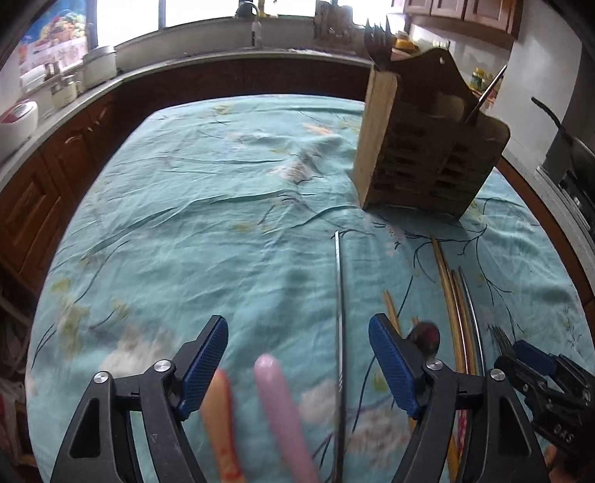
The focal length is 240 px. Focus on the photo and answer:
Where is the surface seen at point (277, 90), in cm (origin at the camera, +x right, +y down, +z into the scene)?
(-11.0, -82.1, 111.0)

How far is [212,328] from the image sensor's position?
0.097m

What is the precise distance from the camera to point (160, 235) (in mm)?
202

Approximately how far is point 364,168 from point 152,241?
0.228 metres

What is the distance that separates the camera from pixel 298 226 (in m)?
0.222

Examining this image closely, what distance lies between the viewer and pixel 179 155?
29.2 centimetres

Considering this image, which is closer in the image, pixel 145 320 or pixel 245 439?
pixel 245 439

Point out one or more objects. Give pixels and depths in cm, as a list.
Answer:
- pink-handled utensil (284,410): 12.0 cm
- wooden utensil holder (422,146): 19.3 cm
- teal tablecloth (199,223): 21.6 cm
- thin metal rod (339,338): 16.0 cm
- orange-handled utensil (221,424): 10.8 cm

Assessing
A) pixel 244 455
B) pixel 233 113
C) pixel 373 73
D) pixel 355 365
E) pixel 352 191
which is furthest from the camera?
pixel 233 113

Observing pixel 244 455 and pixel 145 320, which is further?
pixel 145 320

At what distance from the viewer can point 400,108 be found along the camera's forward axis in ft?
0.542

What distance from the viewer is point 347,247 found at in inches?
8.38

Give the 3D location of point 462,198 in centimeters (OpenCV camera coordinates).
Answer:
(20.2, -5.7, 24.1)

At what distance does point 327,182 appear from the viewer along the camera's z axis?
0.271 meters

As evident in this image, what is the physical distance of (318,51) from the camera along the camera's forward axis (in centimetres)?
109.8

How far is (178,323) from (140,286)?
0.053 m

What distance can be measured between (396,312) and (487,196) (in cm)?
32.1

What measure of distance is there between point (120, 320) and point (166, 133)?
1.075ft
